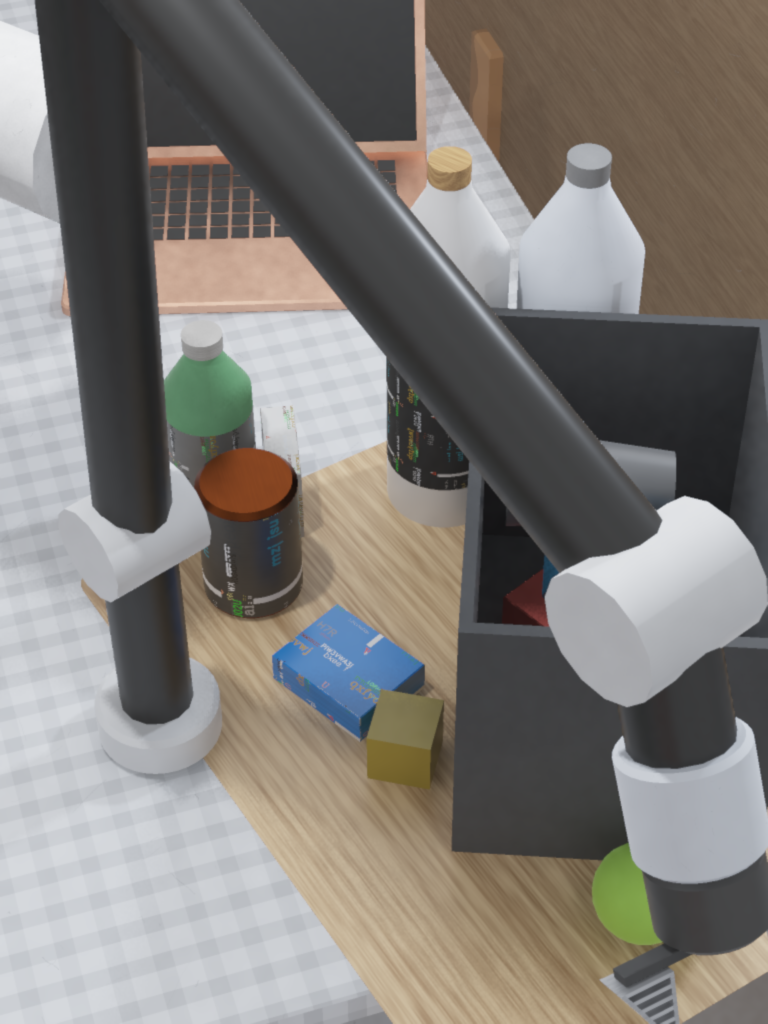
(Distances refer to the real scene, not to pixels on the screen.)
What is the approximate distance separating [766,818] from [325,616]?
0.591m

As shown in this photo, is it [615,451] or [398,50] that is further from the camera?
[398,50]

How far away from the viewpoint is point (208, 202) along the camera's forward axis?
1841 millimetres

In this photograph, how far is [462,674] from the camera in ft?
4.021

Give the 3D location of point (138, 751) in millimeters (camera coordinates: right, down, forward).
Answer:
(-166, 162, 1381)

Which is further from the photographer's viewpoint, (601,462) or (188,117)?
(188,117)

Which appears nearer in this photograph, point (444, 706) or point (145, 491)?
point (145, 491)

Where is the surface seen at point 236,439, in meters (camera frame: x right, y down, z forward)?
(-0.109, -0.053, 1.503)

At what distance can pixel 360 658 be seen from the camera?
1.440 meters

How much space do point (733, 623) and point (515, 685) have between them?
1.188 feet

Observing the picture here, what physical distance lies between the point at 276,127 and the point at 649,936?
60.8 centimetres

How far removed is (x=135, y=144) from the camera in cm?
104.9

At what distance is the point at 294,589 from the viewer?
150.1 centimetres

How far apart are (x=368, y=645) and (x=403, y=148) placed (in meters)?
0.622

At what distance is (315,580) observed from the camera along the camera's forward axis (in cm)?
152.9

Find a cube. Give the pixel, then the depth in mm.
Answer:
[405,739], 1366 mm

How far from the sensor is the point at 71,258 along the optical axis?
3.610 feet

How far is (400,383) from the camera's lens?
148.3 cm
